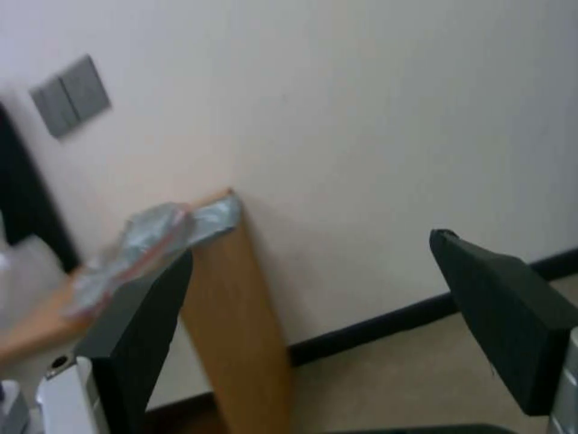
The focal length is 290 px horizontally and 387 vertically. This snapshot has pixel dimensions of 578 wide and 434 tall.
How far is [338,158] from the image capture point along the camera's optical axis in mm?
670

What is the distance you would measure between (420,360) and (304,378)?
30.2 centimetres

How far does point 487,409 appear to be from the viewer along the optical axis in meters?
0.58

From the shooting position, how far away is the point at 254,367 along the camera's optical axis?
60.0cm

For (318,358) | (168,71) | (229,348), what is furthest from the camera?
(318,358)

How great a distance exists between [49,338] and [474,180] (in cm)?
84.6

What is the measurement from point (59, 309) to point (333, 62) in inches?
24.87

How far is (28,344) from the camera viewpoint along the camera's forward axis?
448 mm

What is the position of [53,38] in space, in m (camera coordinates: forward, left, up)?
(0.645, 0.534, 0.304)

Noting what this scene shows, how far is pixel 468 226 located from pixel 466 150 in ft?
0.46

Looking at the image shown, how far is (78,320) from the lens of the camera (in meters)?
0.43

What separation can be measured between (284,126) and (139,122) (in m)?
0.34

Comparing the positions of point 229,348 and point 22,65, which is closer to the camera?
point 229,348

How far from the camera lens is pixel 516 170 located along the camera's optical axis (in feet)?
2.13

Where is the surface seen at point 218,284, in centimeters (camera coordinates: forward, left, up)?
(52.8, 13.1, -8.9)

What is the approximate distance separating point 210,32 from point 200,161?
215 millimetres

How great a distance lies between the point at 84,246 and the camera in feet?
2.60

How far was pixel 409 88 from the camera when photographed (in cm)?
61.6

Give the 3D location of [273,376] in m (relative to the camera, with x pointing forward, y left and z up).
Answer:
(0.685, 0.040, -0.277)

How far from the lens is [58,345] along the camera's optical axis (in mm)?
450

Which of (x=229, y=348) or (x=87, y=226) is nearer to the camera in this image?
(x=229, y=348)

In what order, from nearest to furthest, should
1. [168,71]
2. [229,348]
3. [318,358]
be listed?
[229,348] → [168,71] → [318,358]

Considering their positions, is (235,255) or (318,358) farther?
(318,358)
